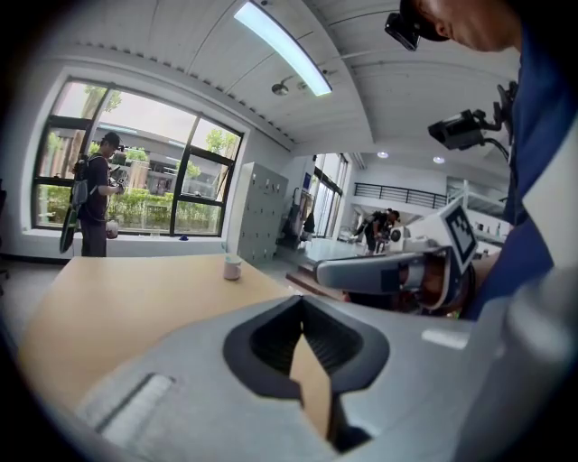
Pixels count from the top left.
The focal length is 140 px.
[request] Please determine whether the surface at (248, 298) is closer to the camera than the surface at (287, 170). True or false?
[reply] True
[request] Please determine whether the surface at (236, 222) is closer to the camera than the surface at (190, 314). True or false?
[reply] False
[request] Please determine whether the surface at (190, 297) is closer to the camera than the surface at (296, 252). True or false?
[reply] True
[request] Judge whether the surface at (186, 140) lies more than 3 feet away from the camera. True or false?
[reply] True
